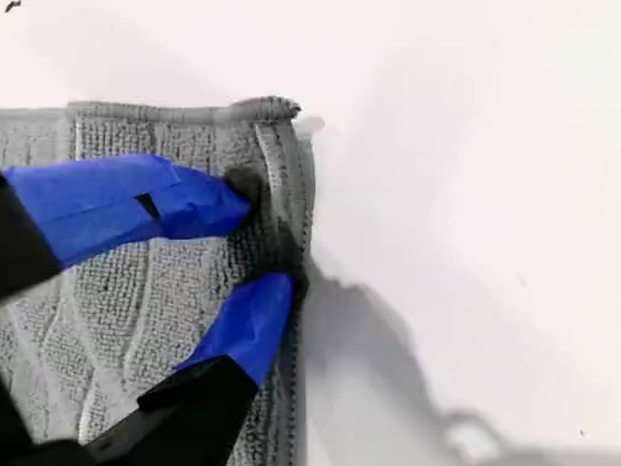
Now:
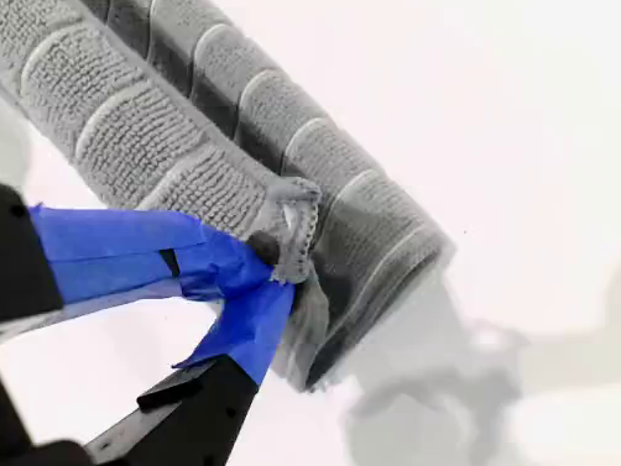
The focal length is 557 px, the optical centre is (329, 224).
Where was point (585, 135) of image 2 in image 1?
out of view
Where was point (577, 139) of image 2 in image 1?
out of view
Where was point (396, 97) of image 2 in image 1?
out of view
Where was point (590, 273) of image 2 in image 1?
out of view
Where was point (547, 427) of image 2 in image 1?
out of view
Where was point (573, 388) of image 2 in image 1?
out of view
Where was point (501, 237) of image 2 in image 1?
out of view
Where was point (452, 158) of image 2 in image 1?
out of view
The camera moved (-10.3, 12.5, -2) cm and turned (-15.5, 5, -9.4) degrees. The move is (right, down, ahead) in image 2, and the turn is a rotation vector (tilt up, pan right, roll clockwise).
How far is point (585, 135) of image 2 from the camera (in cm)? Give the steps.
In image 1: out of view, so can't triangulate
Depth by eye ≈ 16.1 cm
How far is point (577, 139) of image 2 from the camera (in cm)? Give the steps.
In image 1: out of view, so can't triangulate
Depth by eye ≈ 16.3 cm
